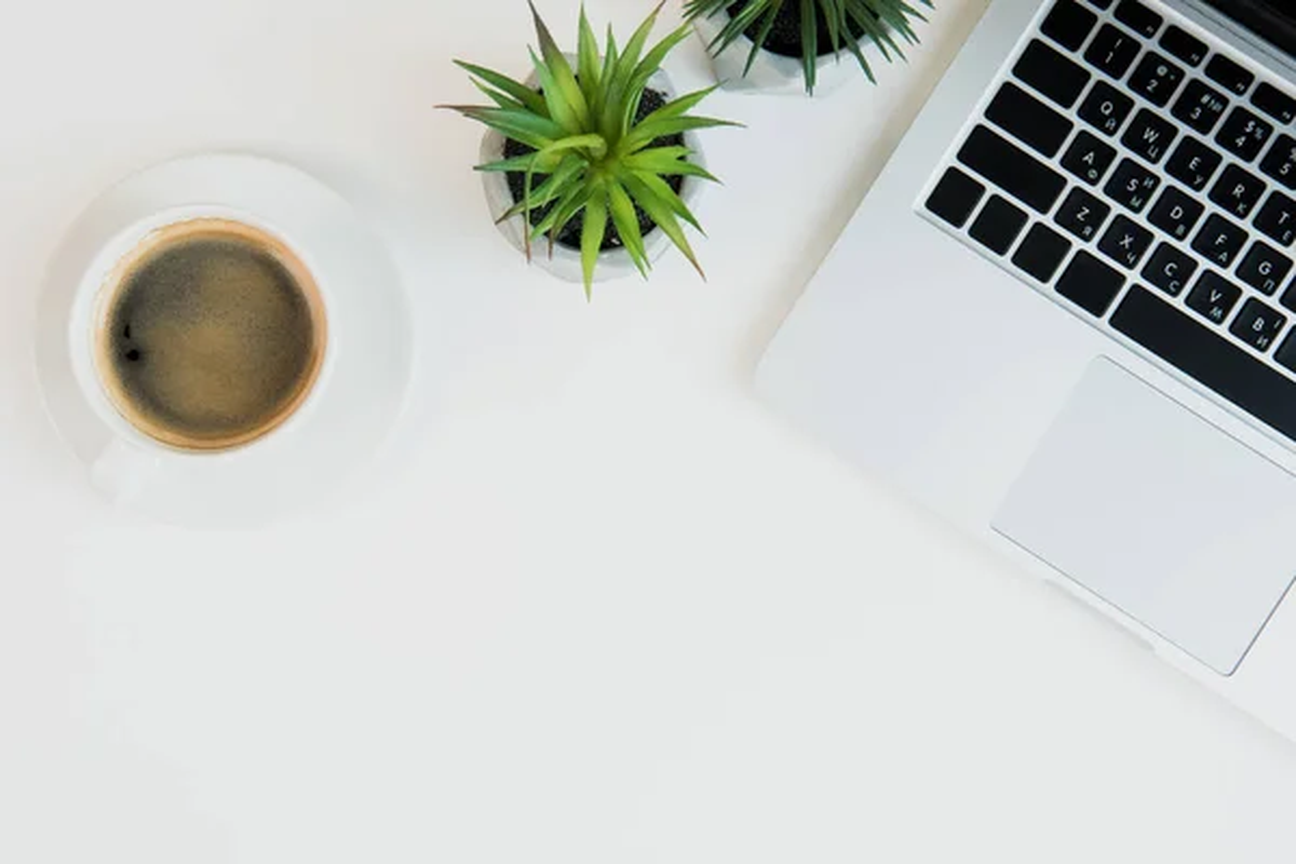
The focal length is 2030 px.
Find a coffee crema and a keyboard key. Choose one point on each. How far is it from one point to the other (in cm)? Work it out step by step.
Coffee crema: at (208, 335), depth: about 76.3 cm
Keyboard key: at (1011, 169), depth: about 73.1 cm
Gap across the image: about 30.1 cm
Depth gap = 76.3 - 73.1 = 3.2 cm
Distance = sqrt(gap across the image^2 + depth gap^2) = sqrt(30.1^2 + 3.2^2) = 30.3 cm
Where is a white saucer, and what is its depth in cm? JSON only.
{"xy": [353, 344], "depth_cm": 75.4}
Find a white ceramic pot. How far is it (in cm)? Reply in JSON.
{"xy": [569, 253], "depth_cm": 70.5}
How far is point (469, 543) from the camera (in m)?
0.778
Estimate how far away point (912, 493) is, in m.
0.760
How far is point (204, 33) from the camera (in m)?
0.754
